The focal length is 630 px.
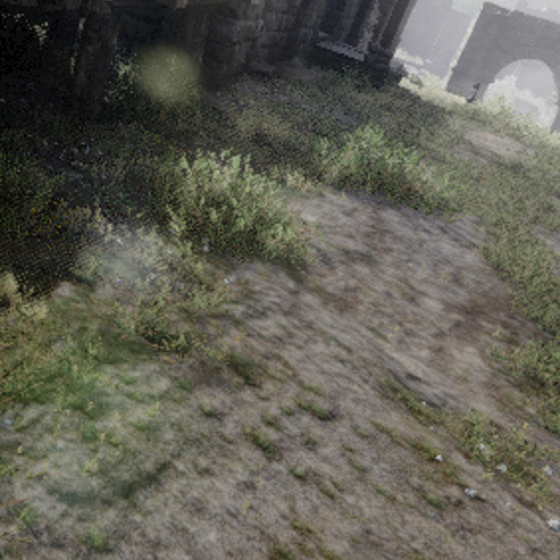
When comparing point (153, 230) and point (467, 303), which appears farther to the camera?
point (467, 303)

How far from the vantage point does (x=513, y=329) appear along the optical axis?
19.6 feet

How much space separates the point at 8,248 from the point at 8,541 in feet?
7.48

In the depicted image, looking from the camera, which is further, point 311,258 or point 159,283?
point 311,258

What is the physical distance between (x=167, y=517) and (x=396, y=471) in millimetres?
1399

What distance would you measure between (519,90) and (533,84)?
14.3 ft

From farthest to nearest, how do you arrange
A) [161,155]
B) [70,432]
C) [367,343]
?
[161,155]
[367,343]
[70,432]

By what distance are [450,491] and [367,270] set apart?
7.76 ft

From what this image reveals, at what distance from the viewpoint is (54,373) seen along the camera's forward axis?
326cm

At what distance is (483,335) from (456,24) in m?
64.6

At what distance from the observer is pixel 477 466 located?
410cm

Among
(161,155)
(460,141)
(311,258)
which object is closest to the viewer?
(311,258)

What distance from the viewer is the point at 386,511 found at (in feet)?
11.4

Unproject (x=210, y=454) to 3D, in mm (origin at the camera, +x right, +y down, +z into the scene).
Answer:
(-359, 802, 3233)

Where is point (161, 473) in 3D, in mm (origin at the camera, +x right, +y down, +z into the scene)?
(-554, 841, 2999)

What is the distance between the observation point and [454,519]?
3.64 m

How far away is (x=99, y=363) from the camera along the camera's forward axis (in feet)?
11.3

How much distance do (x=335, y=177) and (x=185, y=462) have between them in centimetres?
512

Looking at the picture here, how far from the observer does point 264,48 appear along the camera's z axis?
1362 centimetres

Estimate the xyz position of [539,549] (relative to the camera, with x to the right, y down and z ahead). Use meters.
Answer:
(1.19, 1.24, 3.71)

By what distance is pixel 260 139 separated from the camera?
901 cm

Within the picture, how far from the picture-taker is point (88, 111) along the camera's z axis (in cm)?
711

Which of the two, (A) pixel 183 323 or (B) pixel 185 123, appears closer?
(A) pixel 183 323
